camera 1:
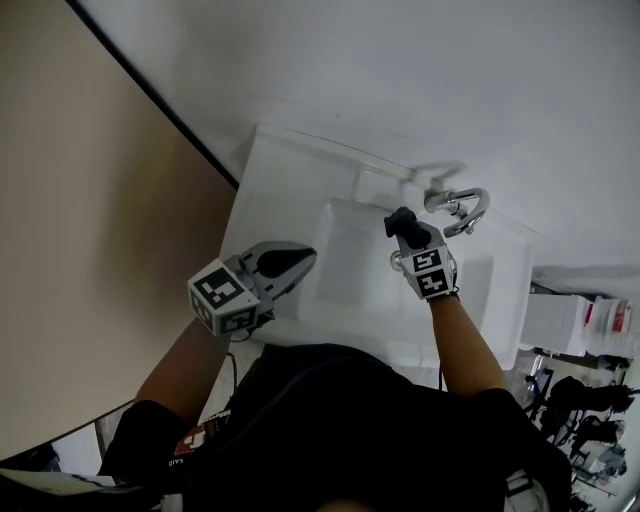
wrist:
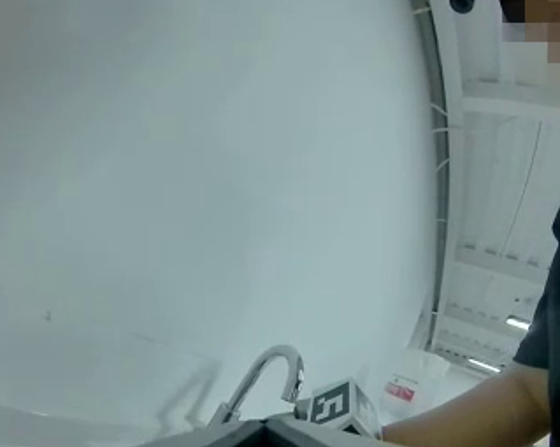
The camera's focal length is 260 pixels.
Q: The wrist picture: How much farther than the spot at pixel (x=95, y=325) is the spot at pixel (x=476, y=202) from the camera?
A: ~201.3cm
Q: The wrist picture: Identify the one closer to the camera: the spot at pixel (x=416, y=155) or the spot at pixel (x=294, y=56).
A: the spot at pixel (x=294, y=56)
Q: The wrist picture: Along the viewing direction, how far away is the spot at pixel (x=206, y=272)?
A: ~43.0cm
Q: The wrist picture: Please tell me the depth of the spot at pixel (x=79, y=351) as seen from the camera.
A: ~26.3cm
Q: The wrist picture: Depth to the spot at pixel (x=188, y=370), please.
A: ~40.8cm
